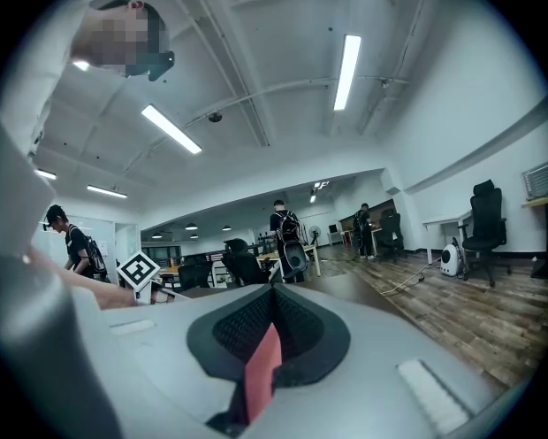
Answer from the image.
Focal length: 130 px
Operator: Can you see whether the surface at (301,133) or the surface at (172,171) is farther from the camera?
Robot: The surface at (172,171)
Operator: For this image, determine the depth of the surface at (358,259).
Robot: 318 cm
Operator: How far into the scene is the surface at (384,185), counting from the camera?
Robot: 260 cm
